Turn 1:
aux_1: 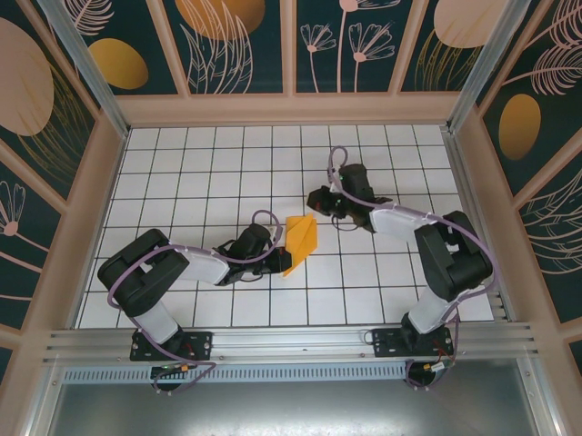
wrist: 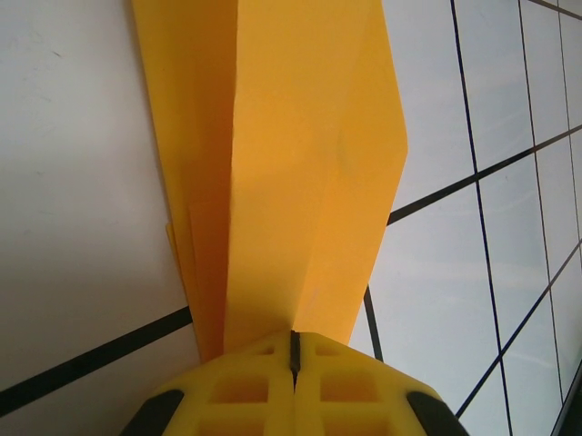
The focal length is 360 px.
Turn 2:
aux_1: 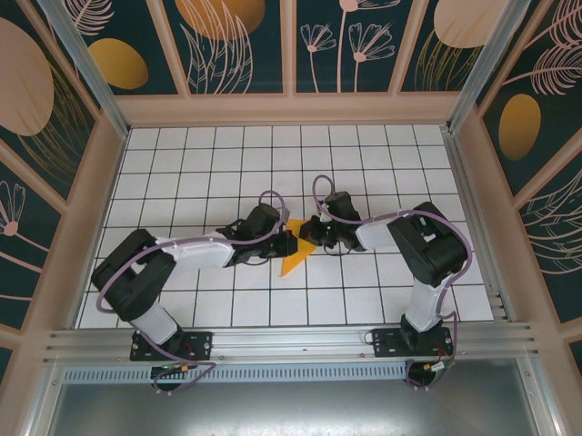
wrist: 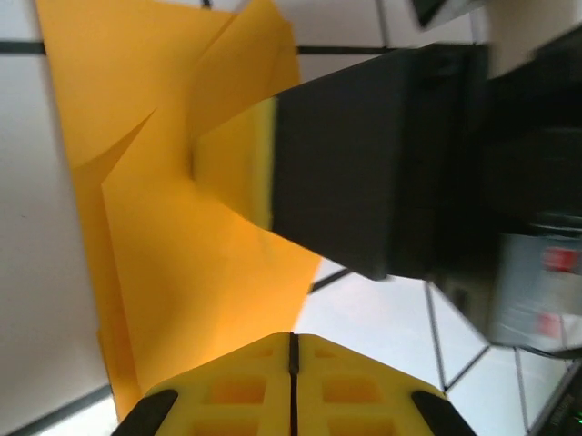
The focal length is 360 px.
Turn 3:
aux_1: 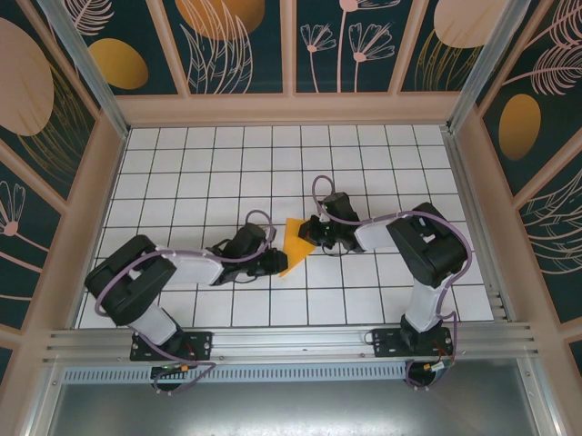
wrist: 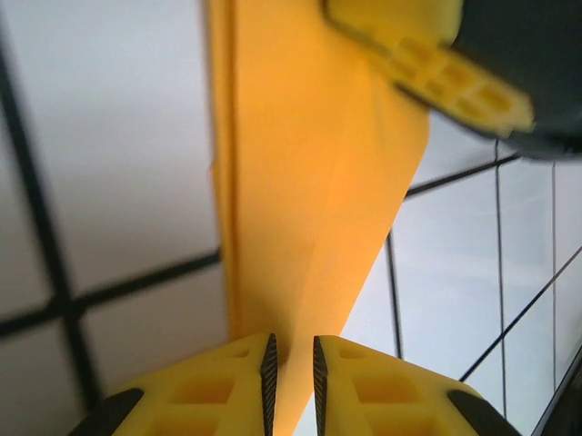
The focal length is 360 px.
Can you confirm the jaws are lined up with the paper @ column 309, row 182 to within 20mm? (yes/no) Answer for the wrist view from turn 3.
No
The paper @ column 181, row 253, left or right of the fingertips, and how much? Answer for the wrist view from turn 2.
Left: 38mm
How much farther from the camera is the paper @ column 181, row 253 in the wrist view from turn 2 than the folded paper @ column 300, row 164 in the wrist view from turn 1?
30mm
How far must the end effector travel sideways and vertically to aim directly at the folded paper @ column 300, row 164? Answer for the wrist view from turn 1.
Right: 1mm, then up: 45mm
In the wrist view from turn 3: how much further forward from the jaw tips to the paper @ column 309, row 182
~29mm
